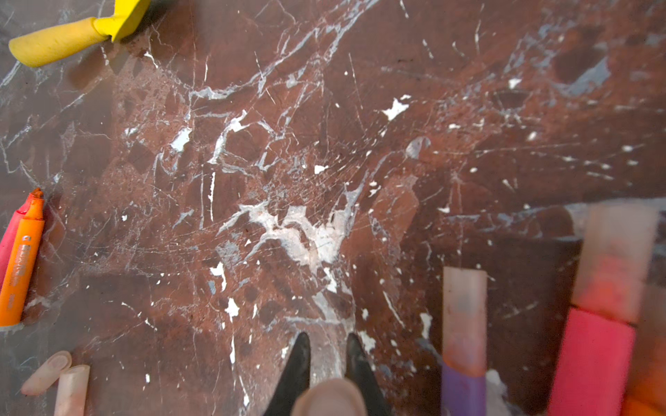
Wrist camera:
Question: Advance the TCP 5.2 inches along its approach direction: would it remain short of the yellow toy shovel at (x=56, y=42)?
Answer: Yep.

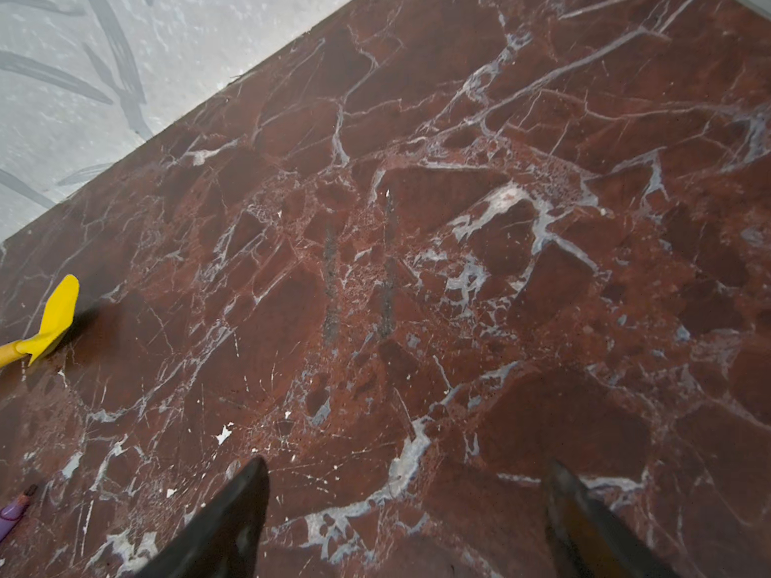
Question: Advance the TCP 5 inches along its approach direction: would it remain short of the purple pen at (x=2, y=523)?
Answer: Nope.

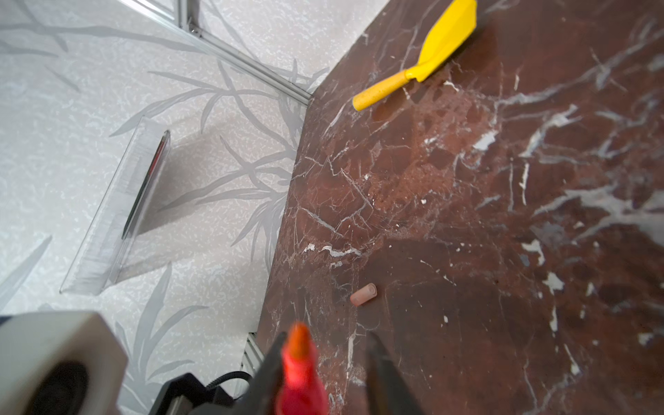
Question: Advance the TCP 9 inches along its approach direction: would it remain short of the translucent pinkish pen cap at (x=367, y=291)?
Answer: Nope.

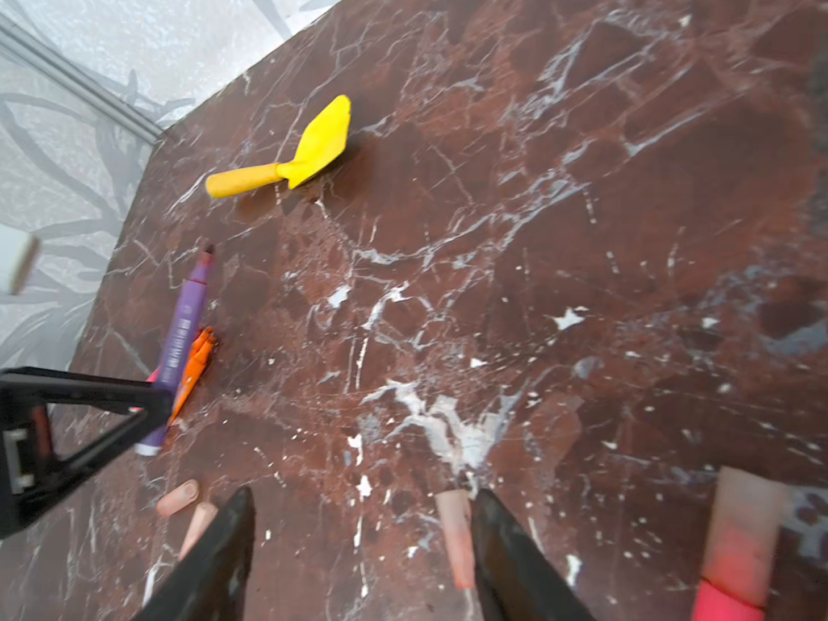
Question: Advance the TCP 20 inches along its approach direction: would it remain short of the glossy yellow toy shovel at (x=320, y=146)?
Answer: Nope.

